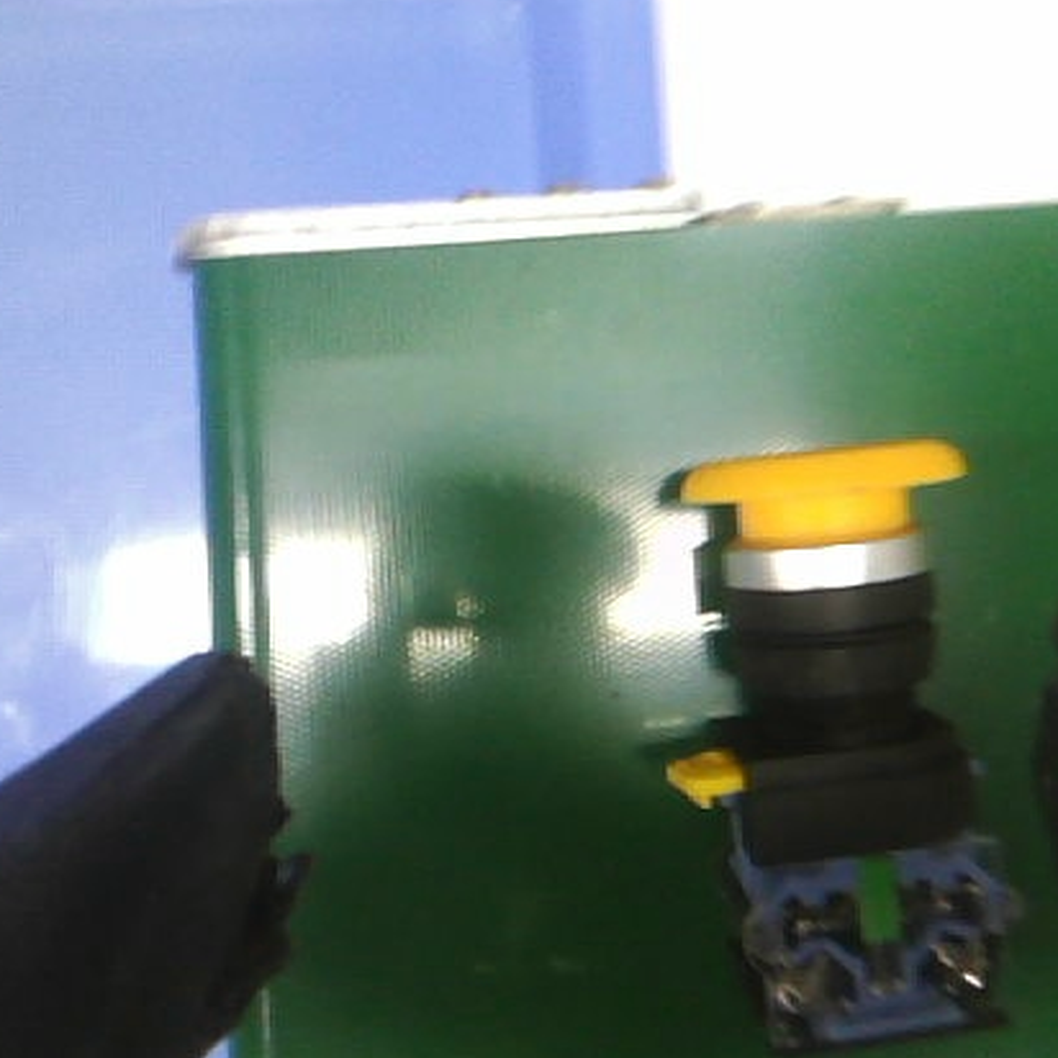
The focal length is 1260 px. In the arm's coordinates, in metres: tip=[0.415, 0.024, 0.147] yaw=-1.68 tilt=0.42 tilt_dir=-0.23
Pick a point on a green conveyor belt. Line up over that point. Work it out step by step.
Green conveyor belt: at (478, 905)
Where the gripper would land: (622, 708)
Error right in the picture: about -0.018 m
Error up in the picture: about -0.025 m
Picture right, in the arm's axes = (cos(yaw), sin(yaw)) = (cos(-1.68), sin(-1.68)) = (-0.109, -0.994)
Picture up, in the arm's axes = (-sin(yaw), cos(yaw)) = (0.994, -0.109)
Move = error right * picture right + error up * picture up = -0.018 * (-0.109, -0.994) + (-0.025) * (0.994, -0.109) = (-0.023, 0.021) m
Goal = tip + move = (0.415, 0.024) + (-0.023, 0.021) = (0.392, 0.045) m
Distance to move = sqrt((-0.023)^2 + 0.021^2) = 0.031 m
Already lined up (within 0.02 m)? 0.031 >= 0.02, so no
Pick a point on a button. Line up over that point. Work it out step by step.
Button: at (828, 648)
Where the gripper would land: (622, 708)
Error right in the picture: about 0.025 m
Error up in the picture: about 0.011 m
Picture right, in the arm's axes = (cos(yaw), sin(yaw)) = (cos(-1.68), sin(-1.68)) = (-0.109, -0.994)
Picture up, in the arm's axes = (-sin(yaw), cos(yaw)) = (0.994, -0.109)
Move = error right * picture right + error up * picture up = 0.025 * (-0.109, -0.994) + 0.011 * (0.994, -0.109) = (0.008, -0.026) m
Goal = tip + move = (0.415, 0.024) + (0.008, -0.026) = (0.423, -0.002) m
Distance to move = sqrt(0.008^2 + (-0.026)^2) = 0.027 m
Already lined up (within 0.02 m)? 0.027 >= 0.02, so no
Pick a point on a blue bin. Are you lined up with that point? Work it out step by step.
Blue bin: at (21, 260)
Where the gripper would land: (622, 708)
Error right in the picture: about -0.111 m
Error up in the picture: about 0.071 m
Picture right, in the arm's axes = (cos(yaw), sin(yaw)) = (cos(-1.68), sin(-1.68)) = (-0.109, -0.994)
Picture up, in the arm's axes = (-sin(yaw), cos(yaw)) = (0.994, -0.109)
Move = error right * picture right + error up * picture up = -0.111 * (-0.109, -0.994) + 0.071 * (0.994, -0.109) = (0.083, 0.103) m
Goal = tip + move = (0.415, 0.024) + (0.083, 0.103) = (0.498, 0.127) m
Distance to move = sqrt(0.083^2 + 0.103^2) = 0.132 m
Lined up (within 0.02 m)? 0.132 >= 0.02, so no
